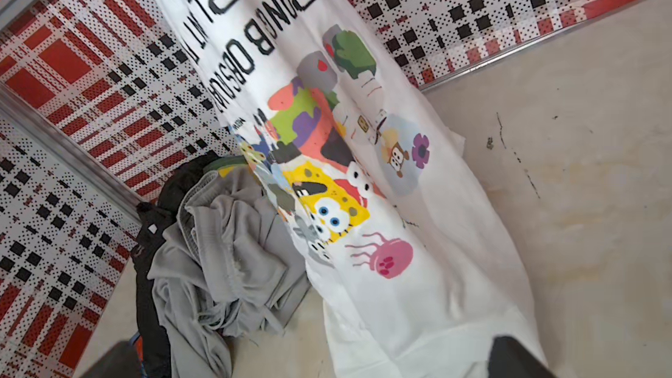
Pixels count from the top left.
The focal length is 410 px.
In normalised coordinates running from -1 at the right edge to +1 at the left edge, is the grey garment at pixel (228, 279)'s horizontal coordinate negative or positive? positive
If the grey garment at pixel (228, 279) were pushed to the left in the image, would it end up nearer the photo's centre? no
